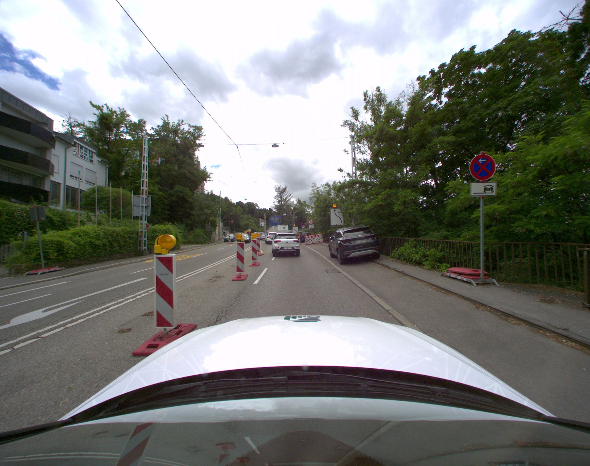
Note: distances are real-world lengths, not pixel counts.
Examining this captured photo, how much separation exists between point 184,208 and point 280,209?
29.9 m

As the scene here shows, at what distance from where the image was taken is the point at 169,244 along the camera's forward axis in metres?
21.0

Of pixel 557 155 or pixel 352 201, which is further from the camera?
pixel 352 201

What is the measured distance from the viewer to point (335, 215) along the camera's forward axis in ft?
69.2

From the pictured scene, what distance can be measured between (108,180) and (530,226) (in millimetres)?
45075

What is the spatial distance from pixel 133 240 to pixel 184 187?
66.2 feet

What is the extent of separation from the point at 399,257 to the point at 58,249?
16.1 m

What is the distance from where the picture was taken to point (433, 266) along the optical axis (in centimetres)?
716

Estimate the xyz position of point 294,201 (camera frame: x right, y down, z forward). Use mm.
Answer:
(-1108, -7325, 54634)

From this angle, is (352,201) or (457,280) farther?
(352,201)

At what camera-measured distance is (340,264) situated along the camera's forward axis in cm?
1015

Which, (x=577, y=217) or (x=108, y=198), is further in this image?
(x=108, y=198)

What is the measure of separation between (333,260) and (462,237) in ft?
19.1

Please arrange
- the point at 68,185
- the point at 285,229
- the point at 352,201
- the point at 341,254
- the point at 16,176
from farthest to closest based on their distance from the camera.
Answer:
the point at 285,229 → the point at 68,185 → the point at 16,176 → the point at 352,201 → the point at 341,254

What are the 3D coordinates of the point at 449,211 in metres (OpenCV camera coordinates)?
(6.61, -0.90, 9.70)

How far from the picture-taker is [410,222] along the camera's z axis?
12.6 meters

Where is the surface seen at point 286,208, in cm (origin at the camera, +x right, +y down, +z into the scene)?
(-361, -643, 6129)

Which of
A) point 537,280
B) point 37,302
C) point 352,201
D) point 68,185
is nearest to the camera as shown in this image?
point 37,302

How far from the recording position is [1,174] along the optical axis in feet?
61.2

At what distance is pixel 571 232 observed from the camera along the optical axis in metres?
5.99

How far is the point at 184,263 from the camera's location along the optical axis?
1212cm

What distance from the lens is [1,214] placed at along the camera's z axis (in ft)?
42.5

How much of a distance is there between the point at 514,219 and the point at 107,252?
1938 centimetres
